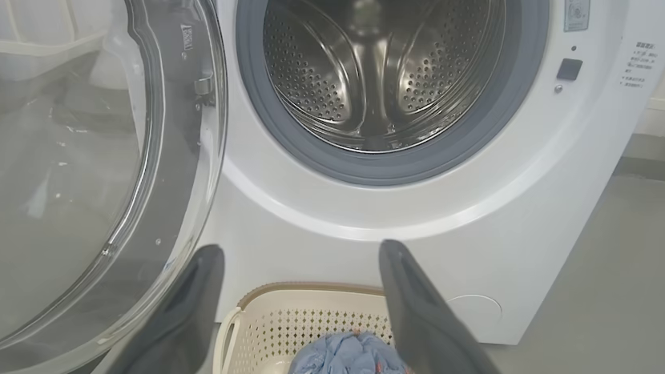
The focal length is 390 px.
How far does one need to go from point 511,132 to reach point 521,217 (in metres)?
0.114

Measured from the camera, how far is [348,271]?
0.578m

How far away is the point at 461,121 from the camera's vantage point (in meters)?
0.484

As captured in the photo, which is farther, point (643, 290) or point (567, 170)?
point (643, 290)

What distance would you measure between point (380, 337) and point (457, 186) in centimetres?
25.8

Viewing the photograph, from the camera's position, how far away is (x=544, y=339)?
69.4 centimetres

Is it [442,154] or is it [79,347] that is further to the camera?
[442,154]

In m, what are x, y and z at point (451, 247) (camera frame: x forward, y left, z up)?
(0.549, -0.157, -0.080)

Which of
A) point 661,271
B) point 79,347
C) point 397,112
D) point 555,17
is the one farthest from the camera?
point 661,271

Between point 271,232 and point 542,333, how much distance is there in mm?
504

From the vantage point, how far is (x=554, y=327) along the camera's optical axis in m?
0.721

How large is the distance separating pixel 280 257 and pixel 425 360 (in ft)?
1.624

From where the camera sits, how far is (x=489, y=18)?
432 mm

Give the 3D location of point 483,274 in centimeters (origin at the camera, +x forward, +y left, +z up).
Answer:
(57.5, -20.8, -12.1)

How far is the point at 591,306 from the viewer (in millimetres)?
773

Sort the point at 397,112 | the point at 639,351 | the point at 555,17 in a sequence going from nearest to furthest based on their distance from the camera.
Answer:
the point at 555,17 → the point at 397,112 → the point at 639,351

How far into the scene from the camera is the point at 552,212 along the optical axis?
51.7 cm

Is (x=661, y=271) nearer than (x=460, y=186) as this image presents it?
No

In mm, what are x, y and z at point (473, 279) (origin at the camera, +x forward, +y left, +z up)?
(580, -197, -129)

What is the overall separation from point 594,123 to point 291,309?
44.8 centimetres

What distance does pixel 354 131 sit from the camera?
0.522 metres

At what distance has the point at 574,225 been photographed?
20.76 inches

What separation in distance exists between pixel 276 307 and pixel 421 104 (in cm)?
34.3
